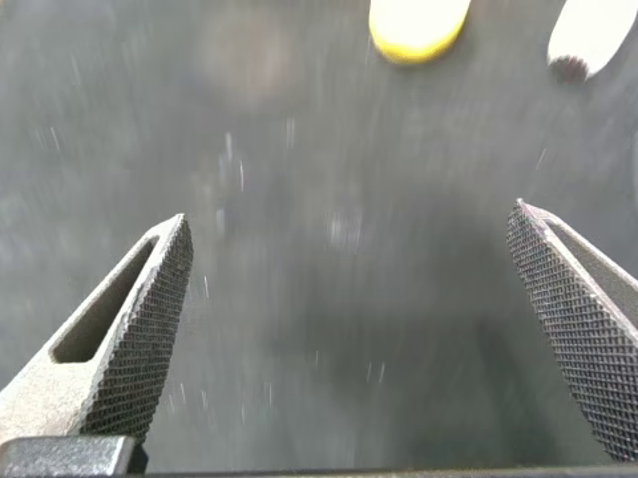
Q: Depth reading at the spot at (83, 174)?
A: Around 277mm.
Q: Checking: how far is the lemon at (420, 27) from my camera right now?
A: The depth is 282mm.
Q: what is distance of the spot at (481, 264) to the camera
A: 239mm, roughly.
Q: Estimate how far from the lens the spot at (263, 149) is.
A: 282mm, roughly.
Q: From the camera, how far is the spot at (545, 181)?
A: Maybe 264mm.
